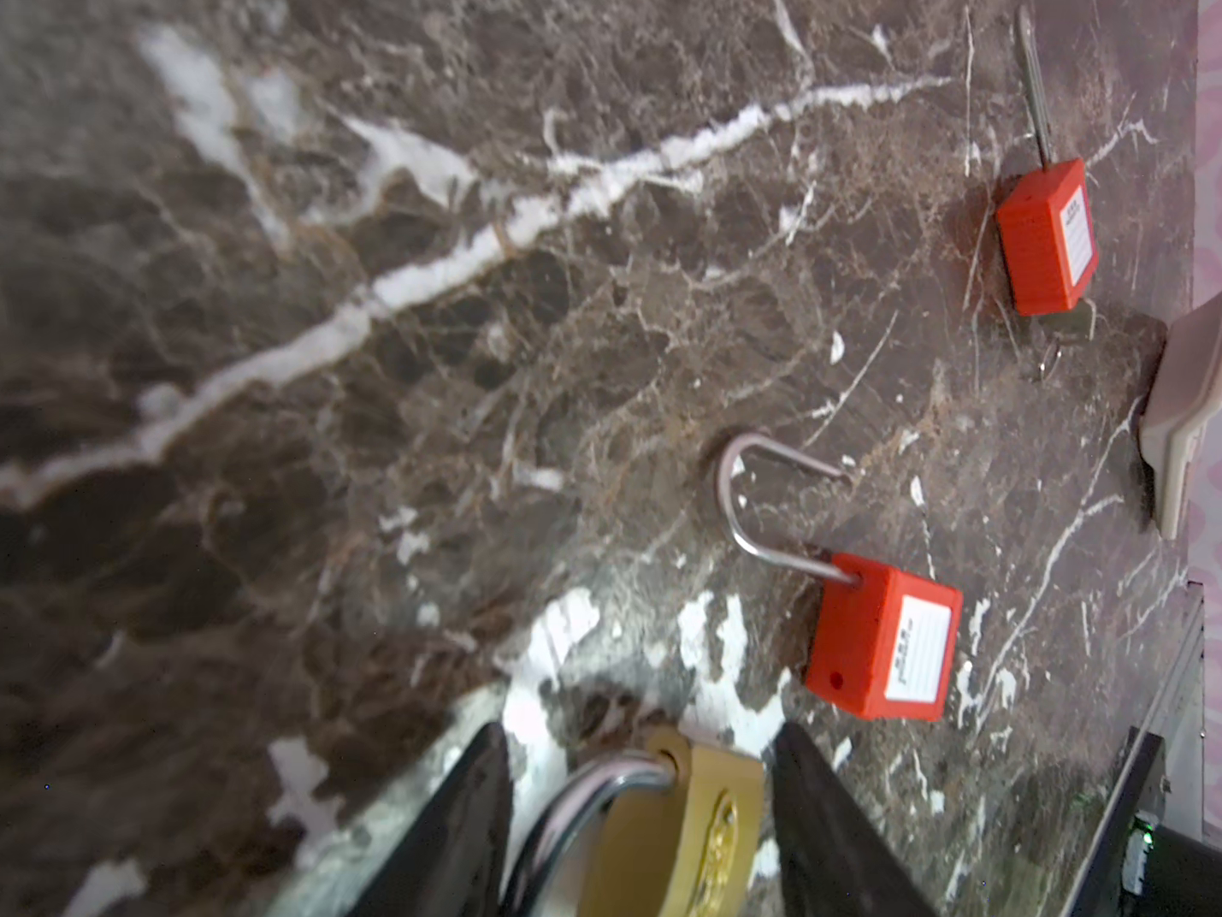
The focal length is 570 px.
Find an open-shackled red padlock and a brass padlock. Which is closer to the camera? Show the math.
Open-shackled red padlock: pixel (886, 635), depth: about 15.7 cm
Brass padlock: pixel (664, 889), depth: about 11.3 cm
Depths: 11.3 < 15.7
Answer: brass padlock
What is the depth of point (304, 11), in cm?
8.5
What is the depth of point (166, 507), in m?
0.078
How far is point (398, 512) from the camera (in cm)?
9.6
